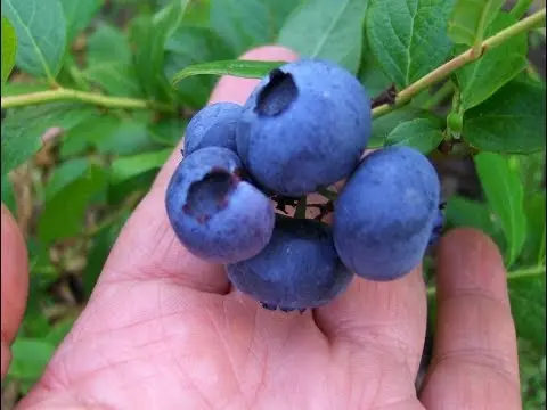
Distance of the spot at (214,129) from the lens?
18.9 cm
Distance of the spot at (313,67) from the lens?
17.6 cm
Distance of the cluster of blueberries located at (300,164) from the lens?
17.3 cm
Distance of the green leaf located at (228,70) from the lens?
20.2 cm
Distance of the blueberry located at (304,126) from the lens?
17.1 cm
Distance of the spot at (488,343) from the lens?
25.2 cm
